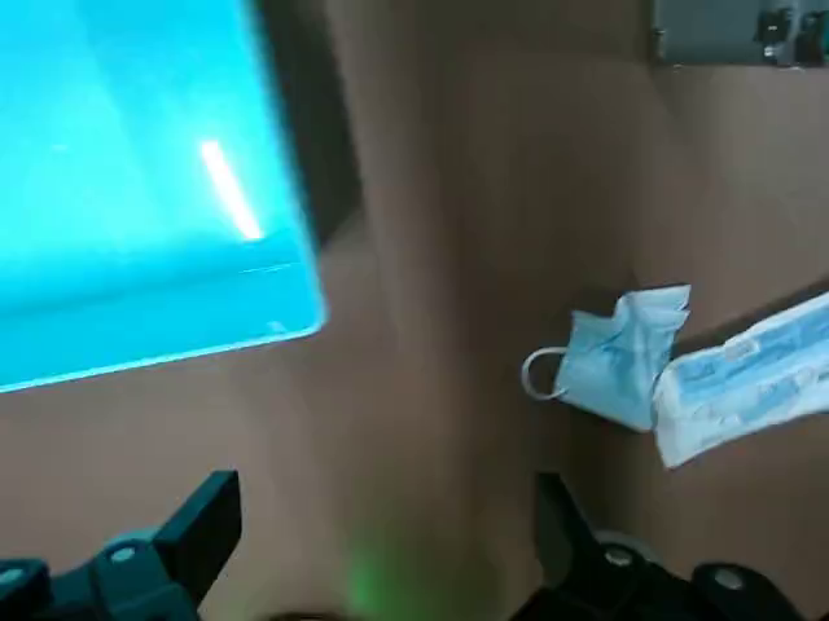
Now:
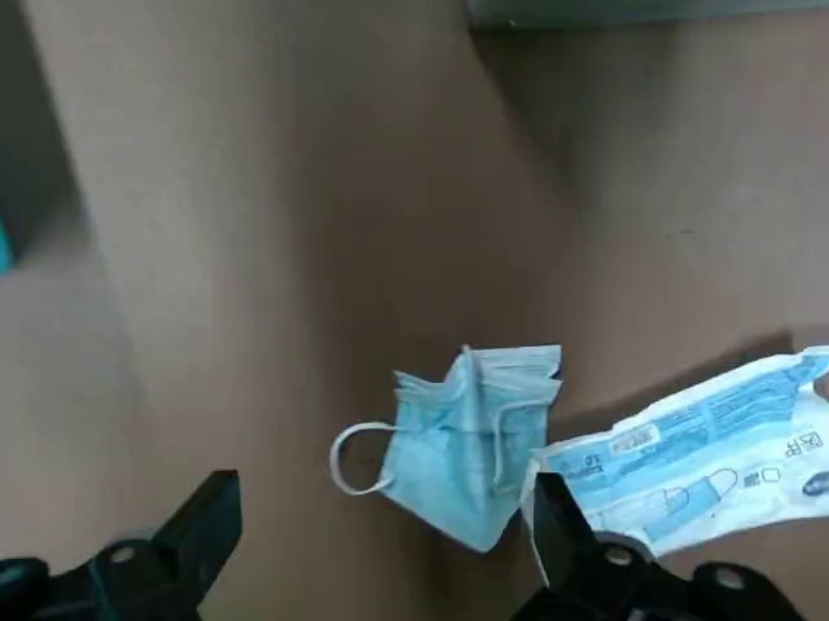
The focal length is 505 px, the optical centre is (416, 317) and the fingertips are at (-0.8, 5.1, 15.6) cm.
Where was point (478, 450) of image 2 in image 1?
[642, 363]
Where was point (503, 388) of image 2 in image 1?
[651, 319]
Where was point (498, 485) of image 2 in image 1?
[649, 387]
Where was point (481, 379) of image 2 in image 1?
[638, 314]
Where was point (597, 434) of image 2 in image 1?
[713, 347]
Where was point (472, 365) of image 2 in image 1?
[631, 304]
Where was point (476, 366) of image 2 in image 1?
[634, 305]
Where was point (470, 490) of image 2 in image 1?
[635, 391]
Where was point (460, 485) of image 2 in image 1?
[624, 388]
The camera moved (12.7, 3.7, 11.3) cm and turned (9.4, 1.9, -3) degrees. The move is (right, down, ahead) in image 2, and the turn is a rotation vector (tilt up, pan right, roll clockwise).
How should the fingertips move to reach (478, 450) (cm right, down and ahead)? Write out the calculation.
Match in image 1: (642, 363)
Lens distortion: small
Corrected for the turn = (642, 363) rotated by (-9.4, -1.9, 3) degrees = (624, 459)
Parallax in x = 624 - 478 = 146 px
Pixels from centre = 624 - 416 = 208 px
Depth = (focal length · move right - pixels from centre · move ahead) / parallax = (505 · 12.7 - 208 · 11.3) / 146 = (6413.5 - 2350.4) / 146 = 4063.1 / 146 = 27.8 cm
Right of the camera = (x - centre x) · depth / focal length = (478 - 416) · 27.8 / 505 = 3.4 cm
Down from the camera = (y - centre y) · depth / focal length = (450 - 317) · 27.8 / 505 = 7.3 cm
Offset = (right, down, depth) - fingertips = (3.4, 7.3, 27.8) - (-0.8, 5.1, 15.6) = (4.2, 2.2, 12.2) cm
If I closed now, would that point be between the fingertips? no
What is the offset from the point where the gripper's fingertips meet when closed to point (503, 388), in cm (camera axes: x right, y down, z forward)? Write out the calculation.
Match in image 1: (651, 319)
Lens distortion: small
Corrected for the turn = (651, 319) rotated by (-9.4, -1.9, 3) degrees = (632, 414)
Parallax in x = 632 - 503 = 129 px
Pixels from centre = 632 - 416 = 216 px
Depth = (focal length · move right - pixels from centre · move ahead) / parallax = (505 · 12.7 - 216 · 11.3) / 129 = (6413.5 - 2440.8) / 129 = 3972.7 / 129 = 30.8 cm
Right of the camera = (x - centre x) · depth / focal length = (503 - 416) · 30.8 / 505 = 5.3 cm
Down from the camera = (y - centre y) · depth / focal length = (388 - 317) · 30.8 / 505 = 4.3 cm
Offset = (right, down, depth) - fingertips = (5.3, 4.3, 30.8) - (-0.8, 5.1, 15.6) = (6.1, -0.8, 15.2) cm
If I closed now, would that point be between the fingertips? no
